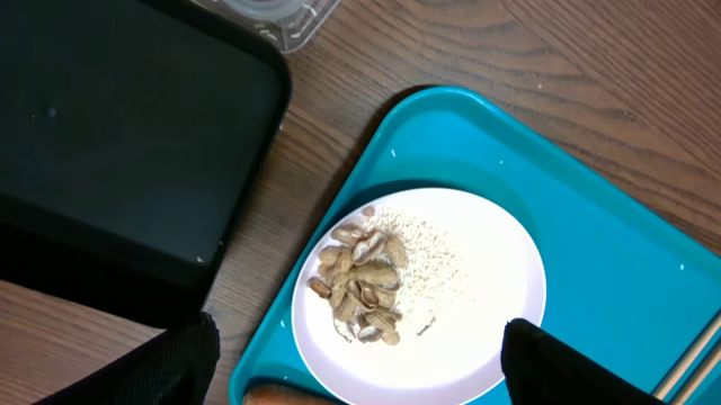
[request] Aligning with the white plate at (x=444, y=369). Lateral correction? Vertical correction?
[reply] Right 6.8 cm, down 18.0 cm.
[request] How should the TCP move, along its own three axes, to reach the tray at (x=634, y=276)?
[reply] Right 22.5 cm, down 11.2 cm, forward 17.1 cm.
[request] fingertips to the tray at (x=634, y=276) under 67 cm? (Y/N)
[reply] Y.
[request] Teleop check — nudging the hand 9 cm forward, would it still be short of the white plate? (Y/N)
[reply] Y.
